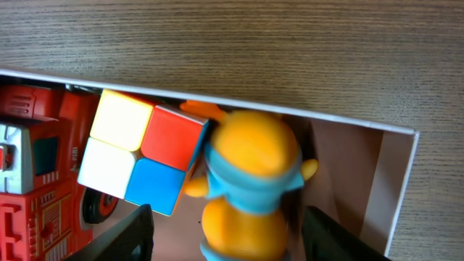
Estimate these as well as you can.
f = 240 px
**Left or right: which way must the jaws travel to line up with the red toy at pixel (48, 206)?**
The answer is left.

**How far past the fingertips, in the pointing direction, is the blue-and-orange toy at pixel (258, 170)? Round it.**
Around 2 cm forward.

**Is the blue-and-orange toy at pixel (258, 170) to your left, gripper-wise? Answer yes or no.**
no

